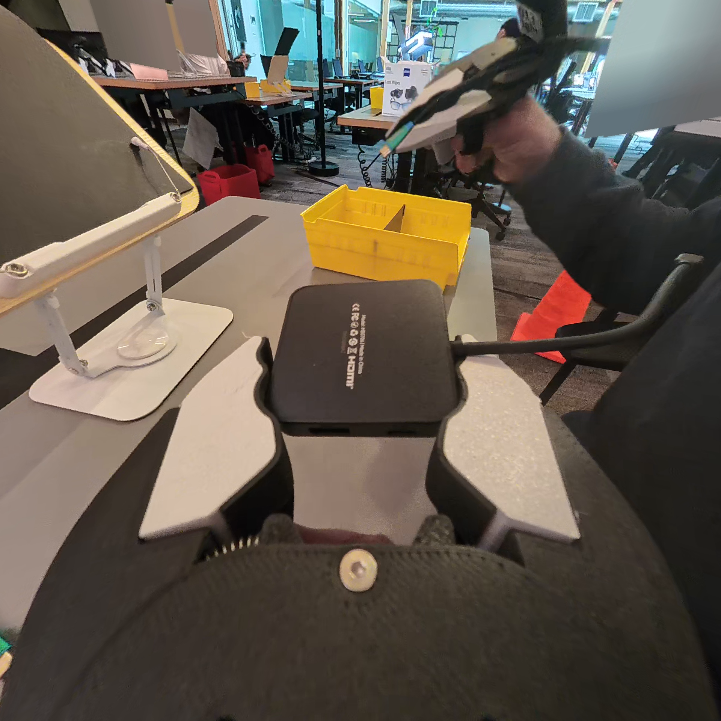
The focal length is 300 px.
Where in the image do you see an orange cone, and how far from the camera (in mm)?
(554, 312), 1387 mm

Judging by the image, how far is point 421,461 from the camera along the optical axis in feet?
1.070

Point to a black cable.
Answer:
(566, 339)

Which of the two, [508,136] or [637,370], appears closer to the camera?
[637,370]

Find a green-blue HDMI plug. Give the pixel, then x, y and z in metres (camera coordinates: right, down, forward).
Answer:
[392, 143], at (0.035, -0.241, 0.336)

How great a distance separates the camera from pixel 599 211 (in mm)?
360

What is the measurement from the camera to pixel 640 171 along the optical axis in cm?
350.9

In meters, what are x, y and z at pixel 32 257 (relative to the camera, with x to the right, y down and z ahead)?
(-0.266, -0.083, 0.245)

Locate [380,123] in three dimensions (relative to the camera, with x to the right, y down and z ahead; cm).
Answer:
(10.5, -121.1, 154.5)

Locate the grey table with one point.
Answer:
(242, 265)

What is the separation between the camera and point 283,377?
103 millimetres

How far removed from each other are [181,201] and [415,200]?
44.8 cm

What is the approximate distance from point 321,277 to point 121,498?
1.840ft

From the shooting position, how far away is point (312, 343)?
0.358 ft

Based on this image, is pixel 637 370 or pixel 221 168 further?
pixel 221 168

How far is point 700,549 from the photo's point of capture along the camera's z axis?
0.197m

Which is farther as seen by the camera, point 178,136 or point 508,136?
point 178,136

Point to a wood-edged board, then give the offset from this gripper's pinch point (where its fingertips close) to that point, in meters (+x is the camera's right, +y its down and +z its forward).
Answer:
(75, 150), offset (-0.298, -0.209, 0.174)

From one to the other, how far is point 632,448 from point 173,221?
54.3cm

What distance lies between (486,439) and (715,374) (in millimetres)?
262

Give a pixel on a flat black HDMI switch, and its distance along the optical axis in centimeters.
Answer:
(362, 351), 10.5 centimeters

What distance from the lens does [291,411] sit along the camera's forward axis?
0.096 m

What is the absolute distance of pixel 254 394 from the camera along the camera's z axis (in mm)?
91
